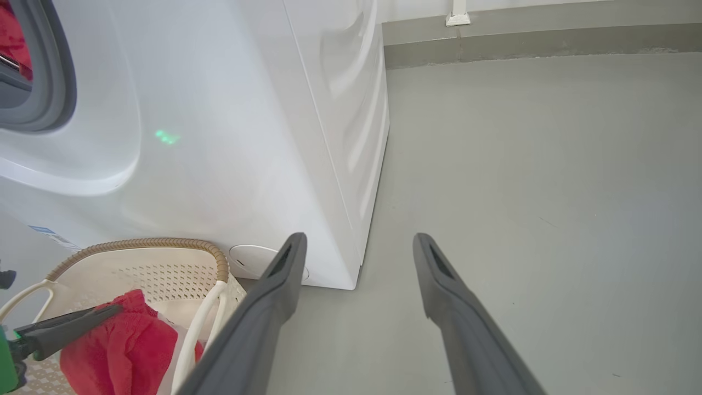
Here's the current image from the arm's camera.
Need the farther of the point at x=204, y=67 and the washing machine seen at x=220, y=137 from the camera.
the washing machine seen at x=220, y=137
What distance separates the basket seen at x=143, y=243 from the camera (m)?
0.354 metres
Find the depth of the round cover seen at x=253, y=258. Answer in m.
0.355 metres
